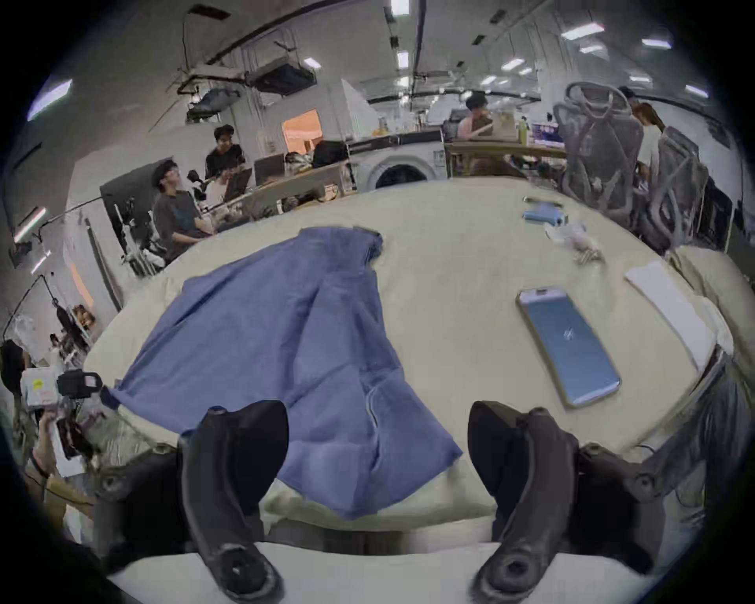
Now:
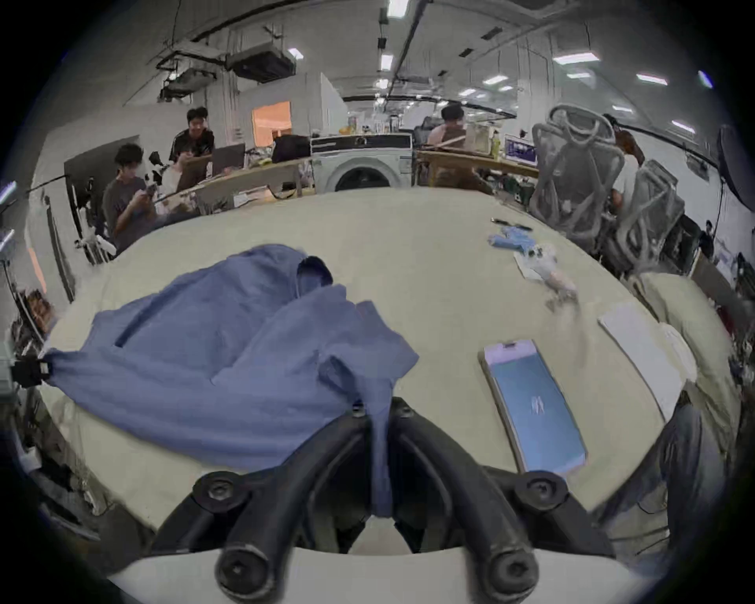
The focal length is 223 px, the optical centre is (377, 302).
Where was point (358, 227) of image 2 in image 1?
[403, 215]
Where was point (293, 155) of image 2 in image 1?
[332, 160]
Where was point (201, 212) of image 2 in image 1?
[250, 219]
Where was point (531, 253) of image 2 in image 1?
[559, 221]
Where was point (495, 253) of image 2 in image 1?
[527, 226]
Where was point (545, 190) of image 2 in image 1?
[576, 170]
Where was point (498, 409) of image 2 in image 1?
[534, 338]
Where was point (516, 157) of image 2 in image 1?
[544, 140]
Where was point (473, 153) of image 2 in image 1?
[502, 141]
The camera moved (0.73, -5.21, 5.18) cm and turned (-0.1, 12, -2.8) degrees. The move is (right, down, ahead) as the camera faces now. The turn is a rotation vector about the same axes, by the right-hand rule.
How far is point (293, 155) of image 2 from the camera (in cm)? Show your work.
Same point in image 1: (332, 160)
Lens distortion: too large to triangulate
Estimated depth ≈ 103.3 cm
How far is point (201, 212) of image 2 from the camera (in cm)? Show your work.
Same point in image 1: (250, 219)
Lens distortion: too large to triangulate
Estimated depth ≈ 120.0 cm
